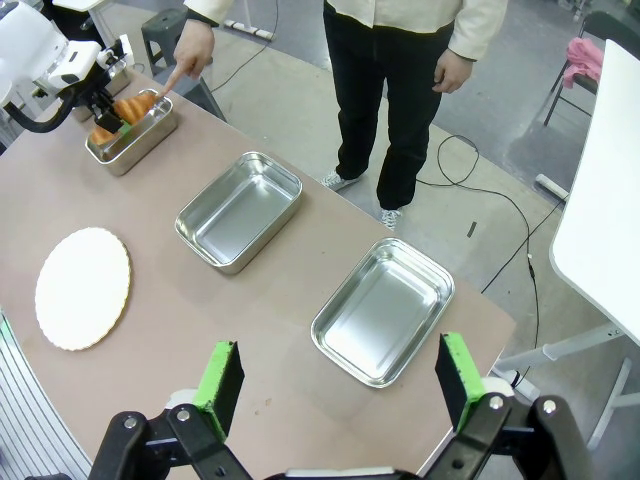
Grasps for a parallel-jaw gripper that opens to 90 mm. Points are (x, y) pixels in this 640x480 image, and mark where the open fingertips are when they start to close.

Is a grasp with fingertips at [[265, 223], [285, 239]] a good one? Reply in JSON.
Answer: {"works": true}

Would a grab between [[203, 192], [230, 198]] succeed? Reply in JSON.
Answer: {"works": true}

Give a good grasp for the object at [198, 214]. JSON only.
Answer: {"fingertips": [[182, 262], [205, 232]]}

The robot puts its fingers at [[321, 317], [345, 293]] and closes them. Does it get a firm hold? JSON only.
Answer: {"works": false, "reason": "too_narrow"}

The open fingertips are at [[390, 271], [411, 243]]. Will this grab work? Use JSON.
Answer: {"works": true}

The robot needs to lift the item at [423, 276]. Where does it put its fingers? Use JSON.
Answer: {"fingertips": [[317, 301], [350, 309]]}

